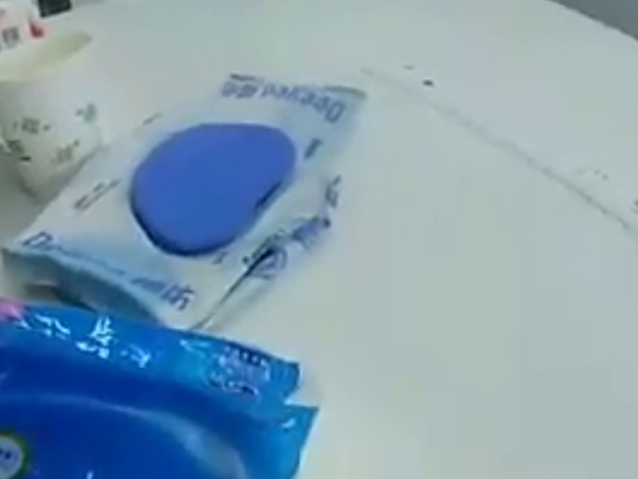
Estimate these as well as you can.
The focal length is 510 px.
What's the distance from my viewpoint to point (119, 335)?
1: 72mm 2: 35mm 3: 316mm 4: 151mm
4: 151mm
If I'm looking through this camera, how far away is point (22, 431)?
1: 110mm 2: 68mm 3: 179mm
1: 110mm
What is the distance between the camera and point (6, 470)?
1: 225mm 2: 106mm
2: 106mm
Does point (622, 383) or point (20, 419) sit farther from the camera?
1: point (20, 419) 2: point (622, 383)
2: point (622, 383)
